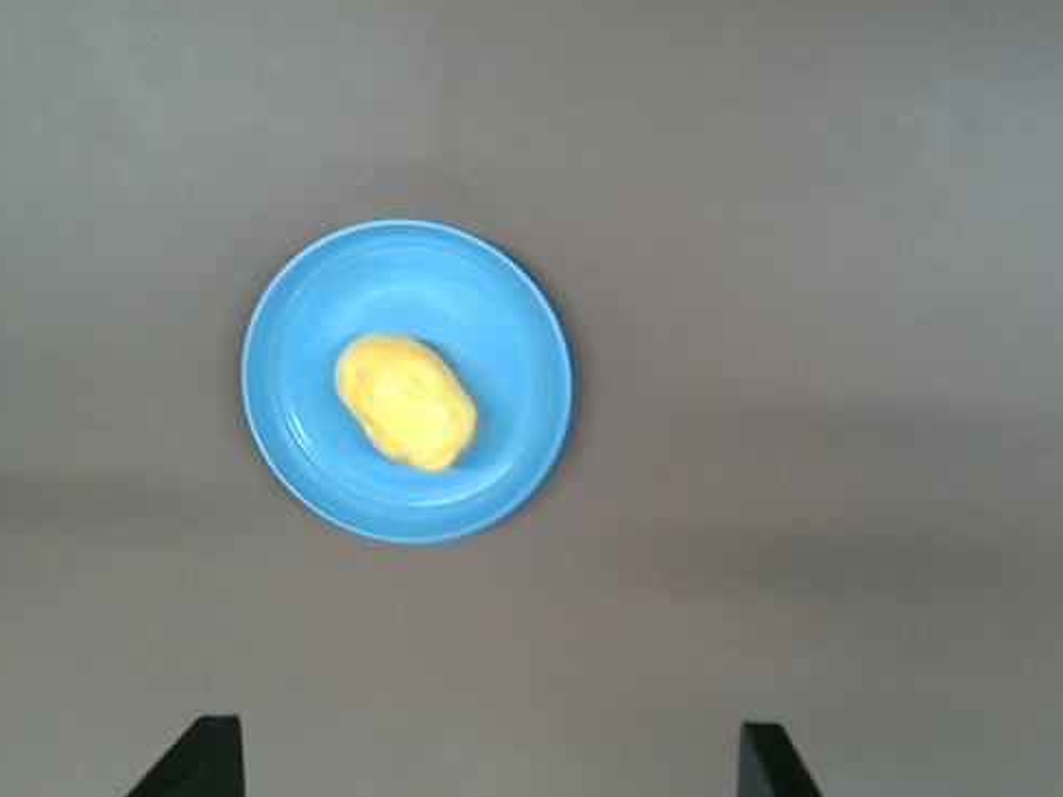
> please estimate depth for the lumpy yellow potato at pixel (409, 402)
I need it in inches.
It's 18.9 in away.
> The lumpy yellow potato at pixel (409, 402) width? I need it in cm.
Looks like 5.9 cm.
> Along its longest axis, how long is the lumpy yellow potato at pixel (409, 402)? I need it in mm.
Around 88 mm, longest side.
